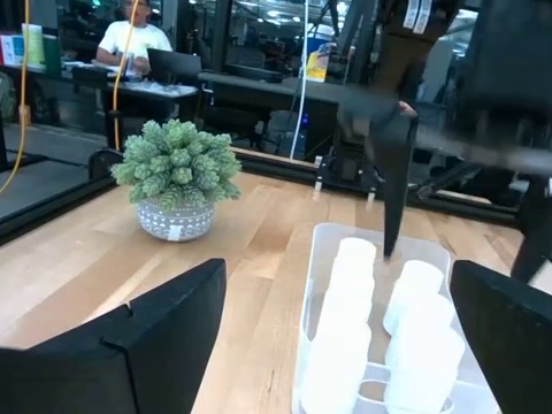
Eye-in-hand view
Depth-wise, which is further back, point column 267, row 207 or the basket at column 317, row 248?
point column 267, row 207
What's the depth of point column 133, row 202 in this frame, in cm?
42.7 centimeters
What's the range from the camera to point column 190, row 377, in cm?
8.6 centimeters
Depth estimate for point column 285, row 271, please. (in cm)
44.4 centimeters
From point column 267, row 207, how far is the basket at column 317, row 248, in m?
0.235 meters
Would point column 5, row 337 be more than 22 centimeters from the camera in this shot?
yes
